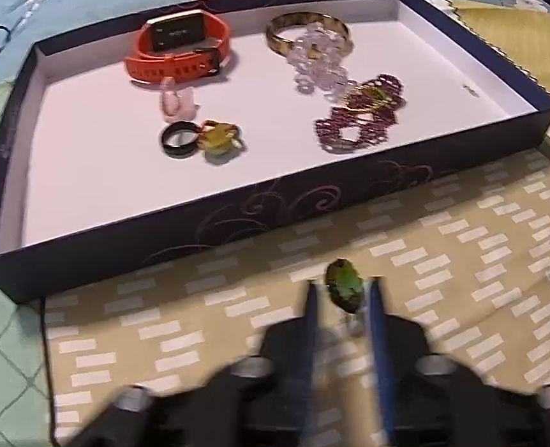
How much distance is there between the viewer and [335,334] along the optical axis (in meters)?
0.138

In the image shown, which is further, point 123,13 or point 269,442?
point 123,13

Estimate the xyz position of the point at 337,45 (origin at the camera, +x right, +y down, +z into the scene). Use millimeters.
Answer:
(34, -104, 212)

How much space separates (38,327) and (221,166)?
4.43 inches

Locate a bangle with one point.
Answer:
[309, 31]

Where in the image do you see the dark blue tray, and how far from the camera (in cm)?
(274,213), 15.5 cm

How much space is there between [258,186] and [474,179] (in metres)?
0.116

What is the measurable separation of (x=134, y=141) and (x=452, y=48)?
227mm

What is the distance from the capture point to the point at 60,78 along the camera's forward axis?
0.241m

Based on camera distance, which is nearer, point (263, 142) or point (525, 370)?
point (525, 370)

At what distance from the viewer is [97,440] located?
0.206 ft

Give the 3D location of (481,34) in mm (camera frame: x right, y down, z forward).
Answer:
(185, -174, 294)

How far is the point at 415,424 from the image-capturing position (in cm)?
6.7

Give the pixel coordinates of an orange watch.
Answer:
(178, 53)

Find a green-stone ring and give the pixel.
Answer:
(344, 283)

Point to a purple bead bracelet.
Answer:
(360, 117)

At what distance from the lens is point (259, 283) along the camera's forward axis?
0.496 ft

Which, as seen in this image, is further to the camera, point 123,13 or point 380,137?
point 123,13

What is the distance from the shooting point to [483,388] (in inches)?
2.62

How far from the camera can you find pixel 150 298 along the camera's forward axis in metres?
0.147

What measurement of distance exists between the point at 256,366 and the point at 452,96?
0.216m

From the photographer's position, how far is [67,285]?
14.4cm
